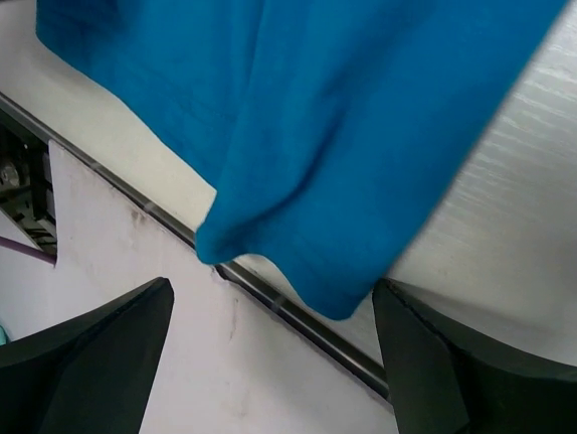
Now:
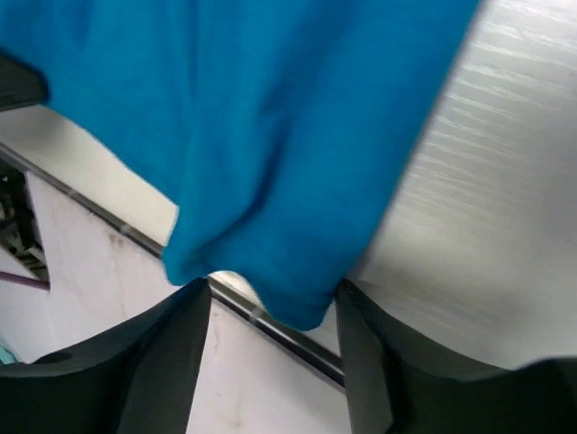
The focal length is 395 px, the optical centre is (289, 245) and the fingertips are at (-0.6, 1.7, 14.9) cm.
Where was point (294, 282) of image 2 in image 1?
[333, 270]
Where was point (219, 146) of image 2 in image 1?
[269, 129]
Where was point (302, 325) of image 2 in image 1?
[335, 314]
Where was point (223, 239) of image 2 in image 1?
[261, 222]
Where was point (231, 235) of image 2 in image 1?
[269, 219]
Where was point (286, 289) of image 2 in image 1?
[323, 277]
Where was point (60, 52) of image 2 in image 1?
[109, 25]
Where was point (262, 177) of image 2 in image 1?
[310, 163]
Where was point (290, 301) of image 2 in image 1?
[326, 289]
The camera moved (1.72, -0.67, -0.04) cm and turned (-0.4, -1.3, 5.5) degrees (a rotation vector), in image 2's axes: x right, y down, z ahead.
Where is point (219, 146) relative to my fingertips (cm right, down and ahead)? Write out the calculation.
Same point in image 1: (269, 129)
Lens distortion: small
Corrected for the turn = (269, 129) rotated by (0.4, 1.3, -5.5) degrees = (267, 128)
Disparity in x = 267 − 219 = 48 px
Pixels from centre = 267 − 289 = -22 px
Depth = (focal length × move right − pixels from centre × move ahead) ÷ disparity = (395 × 1.72 − (-22) × (-0.04)) ÷ 48 = (679.4 − 0.88) ÷ 48 = 678.52 ÷ 48 = 14.1 cm
Right of the camera = (x − centre x) × depth ÷ focal length = (219 − 289) × 14.1 ÷ 395 = -2.5 cm
Down from the camera = (y − centre y) × depth ÷ focal length = (146 − 245) × 14.1 ÷ 395 = -3.5 cm
From the fingertips = (right, down, depth) − fingertips = (-2.5, -3.5, 14.1) − (-0.6, 1.7, 14.9) = (-1.9, -5.2, -0.8) cm
Between the fingers? no
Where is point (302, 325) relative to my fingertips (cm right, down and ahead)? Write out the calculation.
Same point in image 1: (335, 314)
Lens distortion: small
Corrected for the turn = (335, 314) rotated by (0.4, 1.3, -5.5) degrees = (350, 306)
Disparity in x = 350 − 302 = 48 px
Pixels from centre = 350 − 289 = 61 px
Depth = (focal length × move right − pixels from centre × move ahead) ÷ disparity = (395 × 1.72 − 61 × (-0.04)) ÷ 48 = (679.4 − (-2.44)) ÷ 48 = 681.84 ÷ 48 = 14.2 cm
Right of the camera = (x − centre x) × depth ÷ focal length = (302 − 289) × 14.2 ÷ 395 = 0.5 cm
Down from the camera = (y − centre y) × depth ÷ focal length = (325 − 245) × 14.2 ÷ 395 = 2.9 cm
From the fingertips = (right, down, depth) − fingertips = (0.5, 2.9, 14.2) − (-0.6, 1.7, 14.9) = (1.1, 1.2, -0.7) cm
Between the fingers? yes
